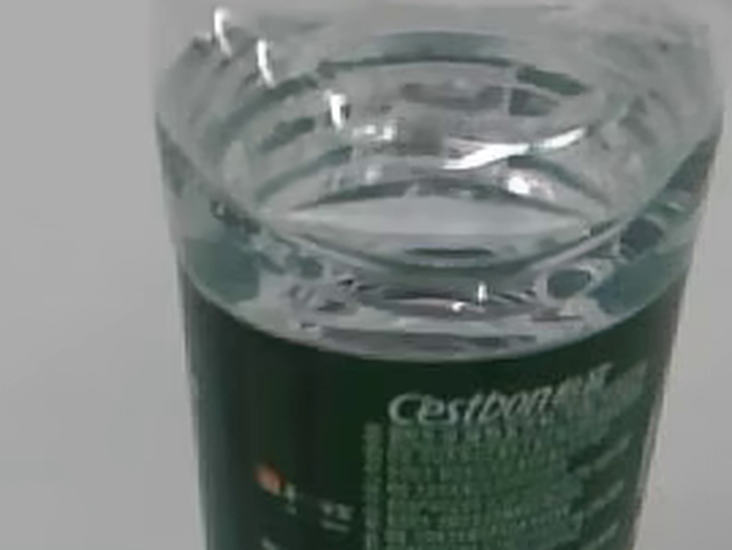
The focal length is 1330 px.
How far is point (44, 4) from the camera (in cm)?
39.3
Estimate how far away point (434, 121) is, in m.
0.13
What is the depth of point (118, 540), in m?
0.23
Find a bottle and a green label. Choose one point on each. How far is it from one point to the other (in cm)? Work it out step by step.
Bottle: pixel (447, 172), depth ≈ 12.9 cm
Green label: pixel (417, 524), depth ≈ 14.6 cm
Difference in the image plane ≈ 3.5 cm
Depth difference = 14.6 − 12.9 = 1.7 cm
Straight-line distance = √(difference in the image plane² + depth difference²) = √(3.5² + 1.7²) = 3.9 cm
